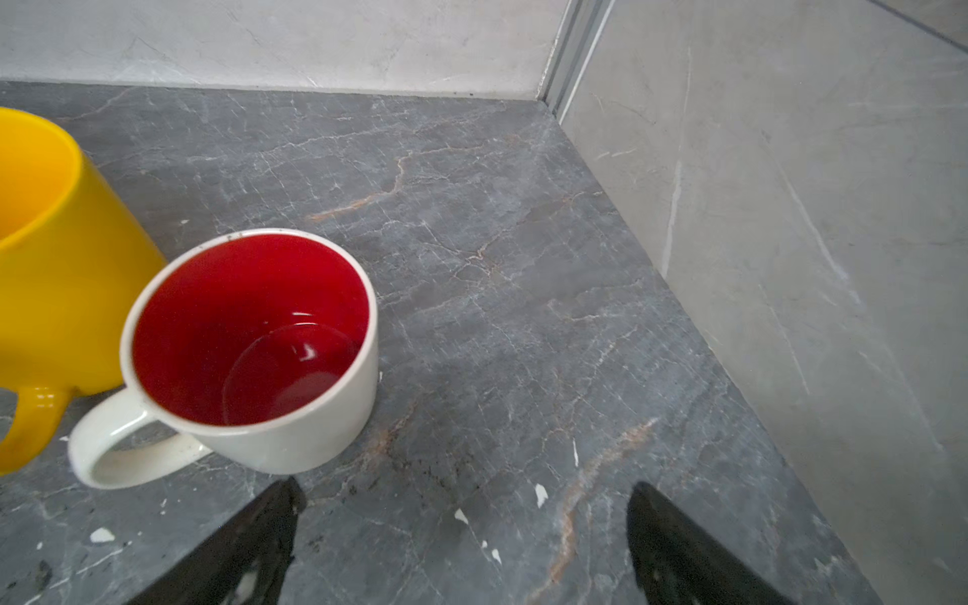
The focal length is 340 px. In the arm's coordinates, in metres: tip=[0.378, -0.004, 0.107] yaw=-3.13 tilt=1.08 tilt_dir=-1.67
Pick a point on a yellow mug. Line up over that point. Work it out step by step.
Yellow mug: pixel (78, 255)
Going straight down, the gripper lands at: (421, 522)
Gap right in the image ≈ -0.140 m
Gap up in the image ≈ 0.075 m
Image right, in the arm's axes = (cos(yaw), sin(yaw)) = (cos(-3.13), sin(-3.13)) = (-1.000, -0.012)
Image up, in the arm's axes = (-sin(yaw), cos(yaw)) = (0.012, -1.000)
Move = gap right * image right + gap up * image up = -0.140 * (-1.000, -0.012) + 0.075 * (0.012, -1.000) = (0.141, -0.073) m
Target = tip + move = (0.378, -0.004) + (0.141, -0.073) = (0.519, -0.077) m
Distance to move = sqrt(0.141^2 + (-0.073)^2) = 0.159 m
Lined up already (within 0.02 m)? 0.159 >= 0.02, so no
